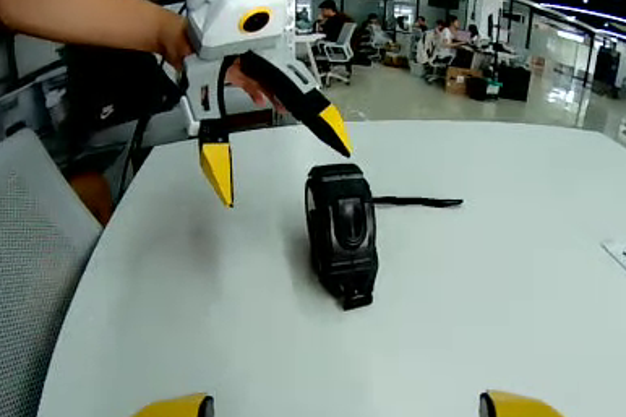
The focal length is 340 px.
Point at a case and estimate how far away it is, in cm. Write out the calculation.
Pixel: (341, 232)
Edges: (339, 164), (344, 307)
Apparent size = √((344 - 339)² + (307 - 164)²) = 143 px
Real size ≈ 10.7 cm
Depth = focal length · real size / apparent size = 340 · 10.7 / 143 = 25.4 cm
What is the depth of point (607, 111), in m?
4.224
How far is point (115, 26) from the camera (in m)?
0.213
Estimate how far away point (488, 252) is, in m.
0.320
